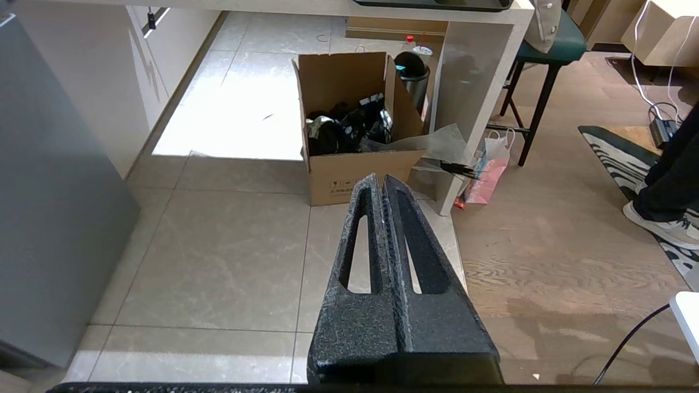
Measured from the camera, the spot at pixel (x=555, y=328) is 47 in away.
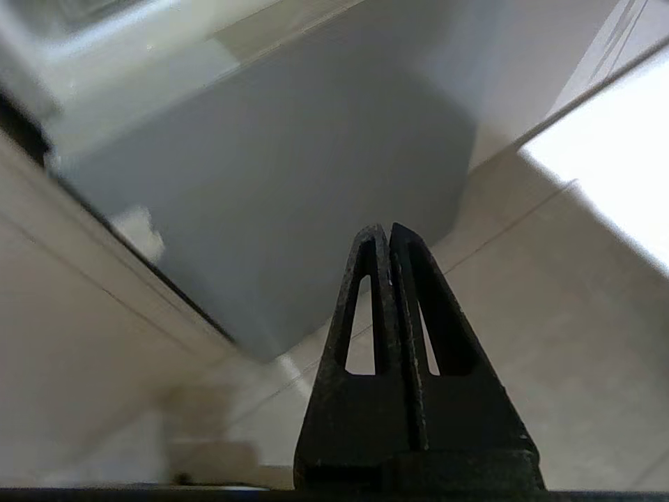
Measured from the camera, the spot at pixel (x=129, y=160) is 18 in away.
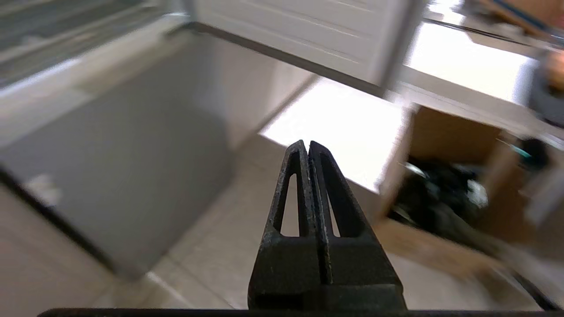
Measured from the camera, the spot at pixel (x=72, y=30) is 18 in away.
